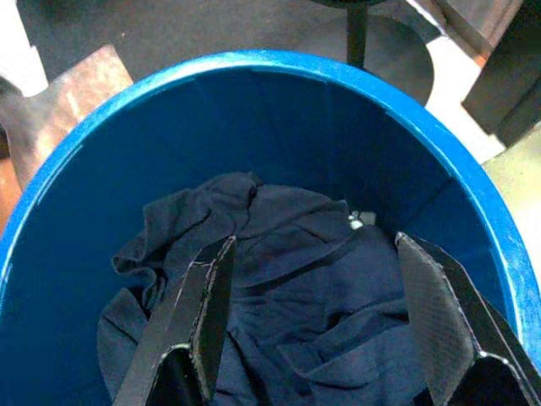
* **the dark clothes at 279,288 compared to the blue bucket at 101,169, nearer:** blue bucket
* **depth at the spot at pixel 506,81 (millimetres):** 611
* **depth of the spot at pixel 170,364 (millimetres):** 66
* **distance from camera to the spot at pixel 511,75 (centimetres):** 59
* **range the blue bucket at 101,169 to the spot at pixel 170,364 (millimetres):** 218
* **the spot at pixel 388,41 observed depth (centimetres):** 80
